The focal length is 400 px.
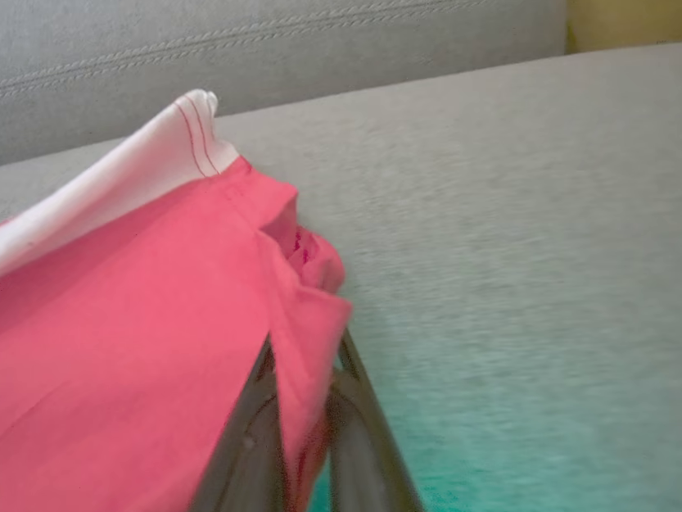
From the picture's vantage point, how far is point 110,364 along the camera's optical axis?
12.0cm

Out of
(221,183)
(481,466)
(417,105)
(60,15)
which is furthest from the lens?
(60,15)

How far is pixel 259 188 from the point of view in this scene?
0.157m

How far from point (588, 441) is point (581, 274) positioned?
5.0 cm

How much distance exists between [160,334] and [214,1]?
10.05 inches

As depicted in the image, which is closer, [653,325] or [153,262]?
[653,325]

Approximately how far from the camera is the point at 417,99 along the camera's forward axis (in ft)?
0.615

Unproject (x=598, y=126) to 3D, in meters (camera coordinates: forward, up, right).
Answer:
(0.170, 0.050, 0.100)

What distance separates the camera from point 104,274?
145 millimetres

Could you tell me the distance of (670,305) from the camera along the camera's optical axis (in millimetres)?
124

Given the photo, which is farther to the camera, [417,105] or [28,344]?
[417,105]

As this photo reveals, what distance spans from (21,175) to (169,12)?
16.8cm

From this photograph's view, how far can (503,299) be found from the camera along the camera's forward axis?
126 mm

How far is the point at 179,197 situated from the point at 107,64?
19.4cm

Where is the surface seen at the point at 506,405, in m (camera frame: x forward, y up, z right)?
(0.109, -0.040, 0.044)

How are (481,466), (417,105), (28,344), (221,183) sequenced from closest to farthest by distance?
(481,466)
(28,344)
(221,183)
(417,105)

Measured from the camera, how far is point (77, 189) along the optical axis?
148 mm

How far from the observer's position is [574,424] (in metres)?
0.106

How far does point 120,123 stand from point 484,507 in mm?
334

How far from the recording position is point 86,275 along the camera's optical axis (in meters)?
0.145

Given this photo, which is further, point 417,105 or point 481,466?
point 417,105

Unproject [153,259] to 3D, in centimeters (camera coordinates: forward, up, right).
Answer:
(14.6, -0.1, -7.0)

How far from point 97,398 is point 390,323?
9.1 centimetres
